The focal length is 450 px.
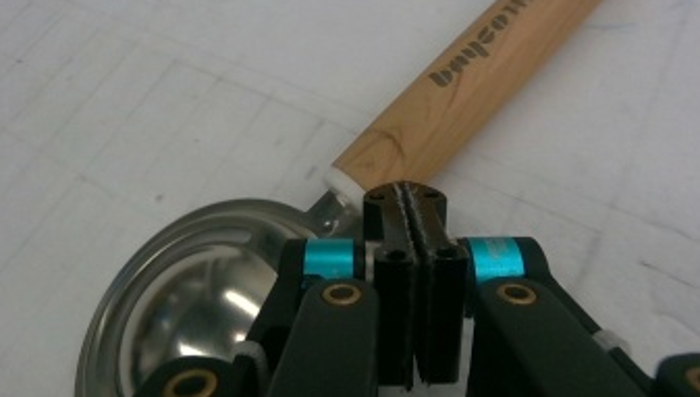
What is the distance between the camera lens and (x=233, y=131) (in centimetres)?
13.6

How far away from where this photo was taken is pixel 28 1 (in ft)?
0.584

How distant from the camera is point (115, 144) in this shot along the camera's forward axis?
0.141 metres

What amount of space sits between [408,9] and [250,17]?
0.054 meters

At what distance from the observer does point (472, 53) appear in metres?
0.116

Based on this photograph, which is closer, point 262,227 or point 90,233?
point 262,227

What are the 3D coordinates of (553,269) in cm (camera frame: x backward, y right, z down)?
(-10.6, 4.8, 1.7)

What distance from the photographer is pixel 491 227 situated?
112 millimetres

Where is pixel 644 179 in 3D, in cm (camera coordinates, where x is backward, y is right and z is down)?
(-11.2, 7.4, -0.5)

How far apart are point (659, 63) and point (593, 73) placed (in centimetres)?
1.8

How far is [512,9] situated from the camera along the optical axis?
0.393ft

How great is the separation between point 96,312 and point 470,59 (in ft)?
0.371

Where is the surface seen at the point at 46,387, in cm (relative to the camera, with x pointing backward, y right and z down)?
(-11.1, -7.5, 4.7)

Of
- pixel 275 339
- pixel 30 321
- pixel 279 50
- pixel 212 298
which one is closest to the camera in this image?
pixel 275 339

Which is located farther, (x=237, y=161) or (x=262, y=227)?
(x=237, y=161)

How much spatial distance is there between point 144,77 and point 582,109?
0.446 feet

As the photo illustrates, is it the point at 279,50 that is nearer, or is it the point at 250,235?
the point at 250,235

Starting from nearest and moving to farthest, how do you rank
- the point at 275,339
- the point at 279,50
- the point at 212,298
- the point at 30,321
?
the point at 275,339 → the point at 212,298 → the point at 30,321 → the point at 279,50

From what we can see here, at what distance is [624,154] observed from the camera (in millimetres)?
116

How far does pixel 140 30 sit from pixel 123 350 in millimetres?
117

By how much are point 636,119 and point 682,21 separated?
0.123ft

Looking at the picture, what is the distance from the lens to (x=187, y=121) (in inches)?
5.52

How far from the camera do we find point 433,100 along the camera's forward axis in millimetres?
112
